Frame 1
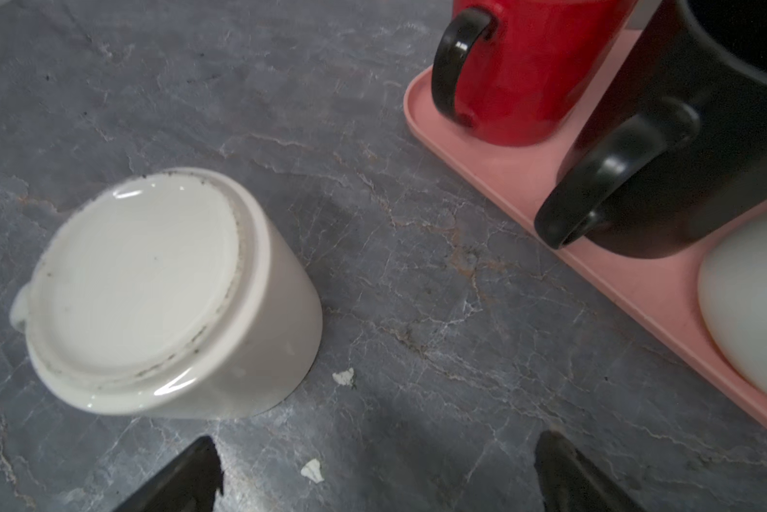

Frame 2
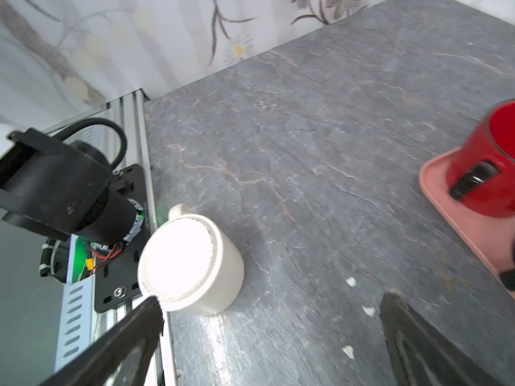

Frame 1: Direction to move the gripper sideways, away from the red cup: left.
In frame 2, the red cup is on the right.
